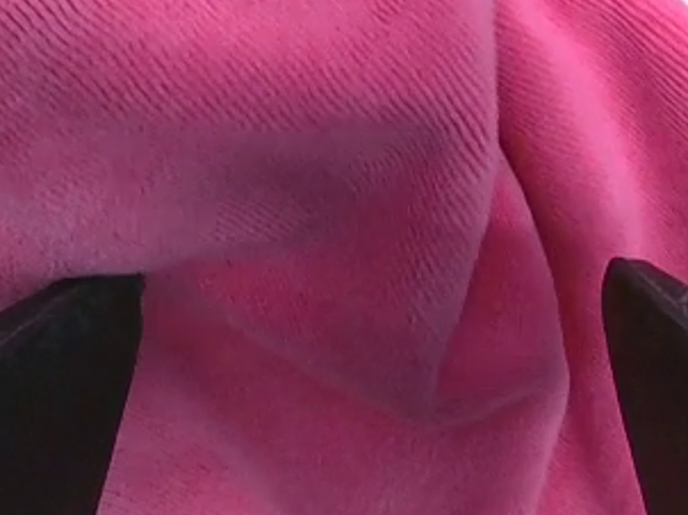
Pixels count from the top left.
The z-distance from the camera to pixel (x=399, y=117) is 12.2 cm.
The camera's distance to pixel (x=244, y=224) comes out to 13.2 cm.
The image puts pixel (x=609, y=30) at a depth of 14.5 cm.
